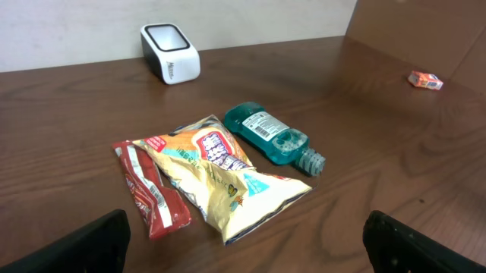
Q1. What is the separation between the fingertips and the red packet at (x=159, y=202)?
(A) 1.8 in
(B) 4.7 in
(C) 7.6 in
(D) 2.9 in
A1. C

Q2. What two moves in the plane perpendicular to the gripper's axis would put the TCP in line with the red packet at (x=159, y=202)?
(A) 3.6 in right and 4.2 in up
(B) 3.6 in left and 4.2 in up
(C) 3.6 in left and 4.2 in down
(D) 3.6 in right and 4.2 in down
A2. C

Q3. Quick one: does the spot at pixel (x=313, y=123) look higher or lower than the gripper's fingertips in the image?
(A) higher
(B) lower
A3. A

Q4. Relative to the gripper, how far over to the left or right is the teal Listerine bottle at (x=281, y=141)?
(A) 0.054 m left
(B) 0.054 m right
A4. B

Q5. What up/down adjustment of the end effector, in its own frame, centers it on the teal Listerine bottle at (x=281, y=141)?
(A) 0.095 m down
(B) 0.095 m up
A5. A

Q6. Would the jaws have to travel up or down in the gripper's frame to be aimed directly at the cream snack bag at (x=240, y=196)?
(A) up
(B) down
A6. B

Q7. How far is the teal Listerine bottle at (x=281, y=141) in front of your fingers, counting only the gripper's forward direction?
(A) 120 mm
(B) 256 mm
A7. B

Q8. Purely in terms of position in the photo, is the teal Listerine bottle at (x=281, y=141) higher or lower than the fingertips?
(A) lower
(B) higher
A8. B

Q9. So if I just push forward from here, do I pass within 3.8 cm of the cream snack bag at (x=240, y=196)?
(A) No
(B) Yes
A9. A

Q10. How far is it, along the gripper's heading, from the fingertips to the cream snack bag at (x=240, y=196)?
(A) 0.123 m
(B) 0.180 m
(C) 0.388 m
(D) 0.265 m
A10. A

